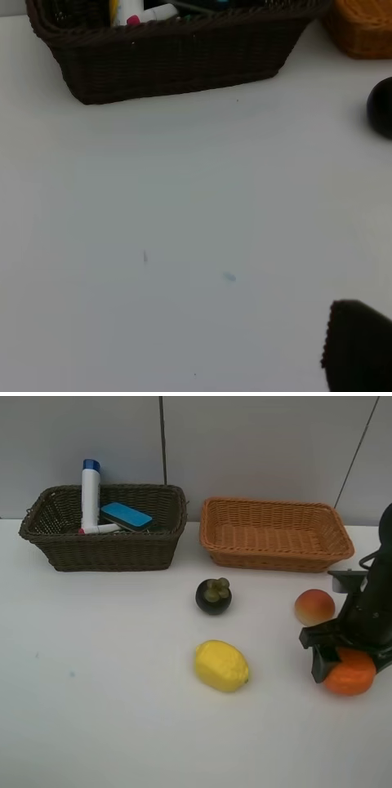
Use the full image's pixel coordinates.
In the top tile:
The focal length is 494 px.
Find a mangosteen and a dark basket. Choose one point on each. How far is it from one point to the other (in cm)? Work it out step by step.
Mangosteen: pixel (384, 107), depth ≈ 49.8 cm
Dark basket: pixel (179, 58), depth ≈ 50.6 cm
Difference across the image ≈ 21.0 cm
Depth difference = 50.6 - 49.8 = 0.8 cm
Distance = √(difference across the image² + depth difference²) = √(21.0² + 0.8²) = 21.0 cm
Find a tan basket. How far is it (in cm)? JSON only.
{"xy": [367, 32], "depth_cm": 55.5}
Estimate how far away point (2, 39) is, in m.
0.605
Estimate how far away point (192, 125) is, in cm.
52.9
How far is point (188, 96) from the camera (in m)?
0.556
